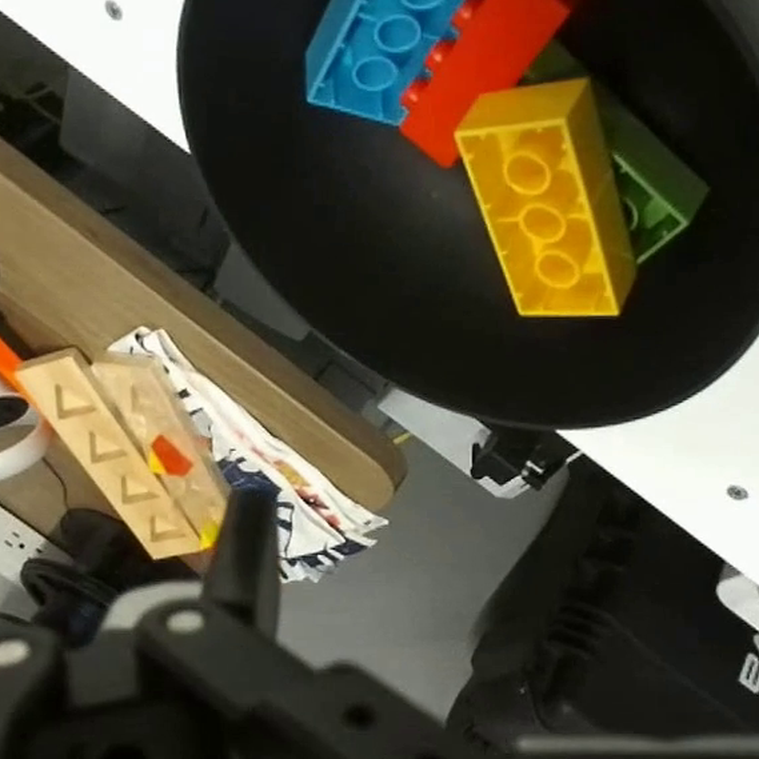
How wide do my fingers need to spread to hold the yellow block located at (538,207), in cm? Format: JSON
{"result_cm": 4}
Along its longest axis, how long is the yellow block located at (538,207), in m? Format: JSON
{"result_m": 0.07}
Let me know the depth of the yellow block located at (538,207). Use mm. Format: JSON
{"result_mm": 271}
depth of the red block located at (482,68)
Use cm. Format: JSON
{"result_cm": 26}
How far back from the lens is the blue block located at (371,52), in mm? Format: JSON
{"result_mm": 264}
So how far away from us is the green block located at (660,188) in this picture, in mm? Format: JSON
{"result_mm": 272}
